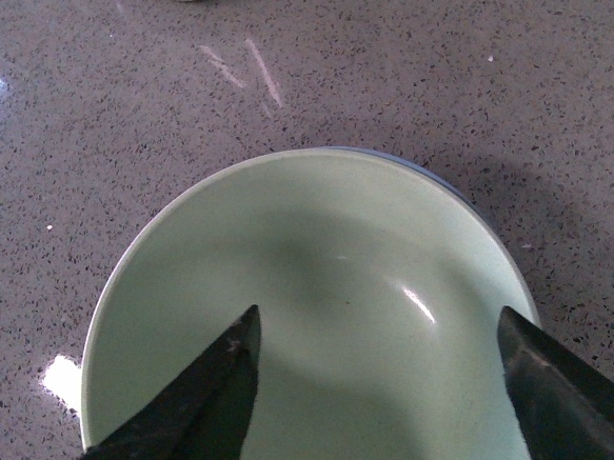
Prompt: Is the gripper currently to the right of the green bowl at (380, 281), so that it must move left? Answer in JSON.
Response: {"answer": false}

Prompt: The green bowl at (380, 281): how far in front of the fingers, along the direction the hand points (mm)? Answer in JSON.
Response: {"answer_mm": 79}

